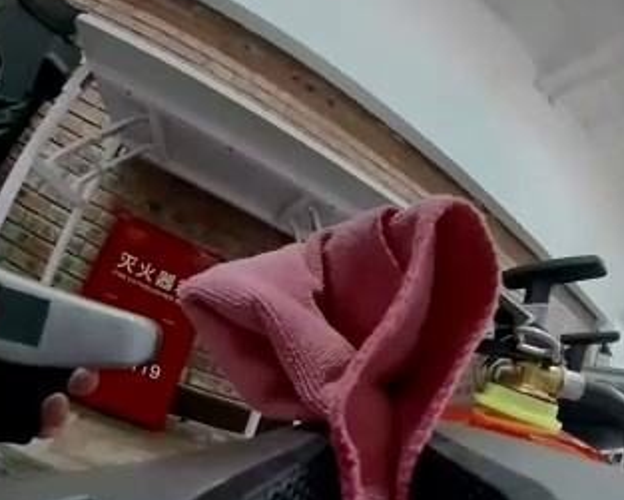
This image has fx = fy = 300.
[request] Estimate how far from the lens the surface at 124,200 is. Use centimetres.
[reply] About 98.0 centimetres from the camera.
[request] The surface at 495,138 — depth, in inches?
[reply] It's roughly 59.4 inches from the lens.
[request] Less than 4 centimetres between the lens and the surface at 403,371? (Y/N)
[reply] N.
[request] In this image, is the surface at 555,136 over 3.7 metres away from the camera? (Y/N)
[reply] N.
